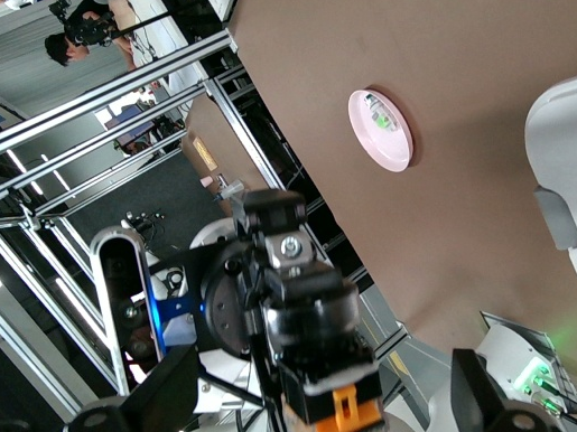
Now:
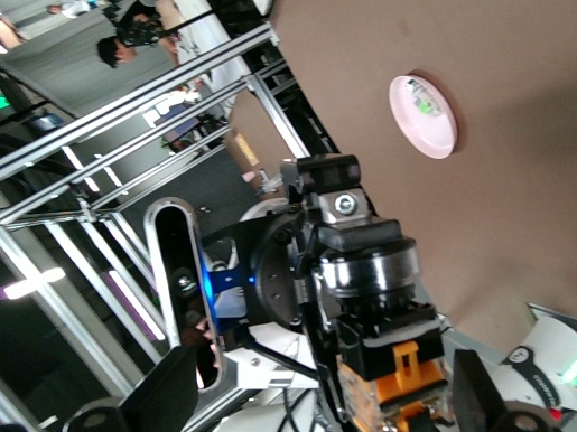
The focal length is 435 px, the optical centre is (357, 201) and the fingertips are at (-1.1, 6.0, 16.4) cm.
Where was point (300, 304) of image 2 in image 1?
[249, 336]
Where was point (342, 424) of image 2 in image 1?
out of view
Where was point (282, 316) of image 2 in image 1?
[232, 345]
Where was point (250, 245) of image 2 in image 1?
[200, 273]
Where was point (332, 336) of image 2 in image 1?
[278, 372]
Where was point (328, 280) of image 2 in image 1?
[272, 325]
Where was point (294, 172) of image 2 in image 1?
[241, 211]
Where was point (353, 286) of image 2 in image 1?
[295, 333]
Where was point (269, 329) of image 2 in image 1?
[220, 355]
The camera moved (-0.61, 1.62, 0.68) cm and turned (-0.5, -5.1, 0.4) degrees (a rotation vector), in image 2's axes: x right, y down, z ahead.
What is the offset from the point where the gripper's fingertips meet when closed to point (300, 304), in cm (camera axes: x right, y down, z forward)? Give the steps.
In image 1: (249, 336)
Lens distortion: small
With the camera's turn undone = (249, 336) rotated by (0.5, 5.1, -0.4) degrees = (290, 330)
Shift in y = 330 − 304 = 26 px
Pixels from centre = 330 − 201 = 129 px
Depth = (focal length × move down − pixels from centre × move ahead) ÷ shift = (435 × 1.62 − 129 × 0.68) ÷ 26 = (704.7 − 87.72) ÷ 26 = 616.98 ÷ 26 = 23.7 cm
Right of the camera = (x − centre x) × depth ÷ focal length = (300 − 357) × 23.7 ÷ 435 = -3.1 cm
Down from the camera = (y − centre y) × depth ÷ focal length = (304 − 201) × 23.7 ÷ 435 = 5.6 cm
From the fingertips = (right, down, depth) − fingertips = (-3.1, 5.6, 23.7) − (-1.1, 6.0, 16.4) = (-2.0, -0.4, 7.3) cm
Between the fingers? no
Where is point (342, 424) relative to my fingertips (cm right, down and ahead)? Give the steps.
In image 1: out of view, so can't triangulate
Depth by eye ≈ 19.5 cm
Right of the camera = (x − centre x) × depth ÷ focal length = (342 − 357) × 19.5 ÷ 435 = -0.7 cm
Down from the camera = (y − centre y) × depth ÷ focal length = (424 − 201) × 19.5 ÷ 435 = 10.0 cm
From the fingertips = (right, down, depth) − fingertips = (-0.7, 10.0, 19.5) − (-1.1, 6.0, 16.4) = (0.4, 4.0, 3.1) cm
Between the fingers? no
